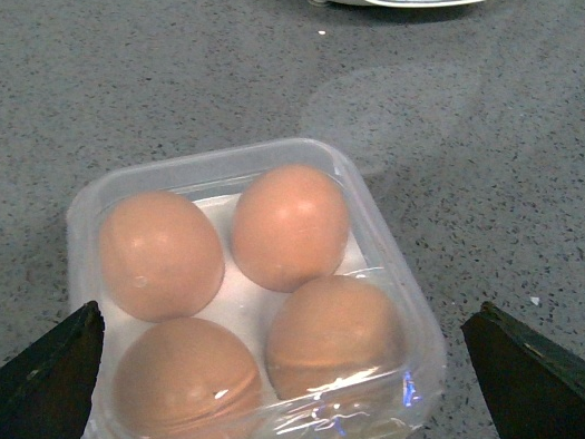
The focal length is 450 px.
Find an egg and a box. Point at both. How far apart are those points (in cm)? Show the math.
Egg: pixel (291, 217), depth ≈ 14.0 cm
Box: pixel (313, 418), depth ≈ 11.9 cm
Difference in the image plane ≈ 5.4 cm
Depth difference = 14.0 - 11.9 = 2.1 cm
Distance = √(difference in the image plane² + depth difference²) = √(5.4² + 2.1²) = 5.8 cm
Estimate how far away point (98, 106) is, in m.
0.250
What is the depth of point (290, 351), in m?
0.122
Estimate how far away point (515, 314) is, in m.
0.188
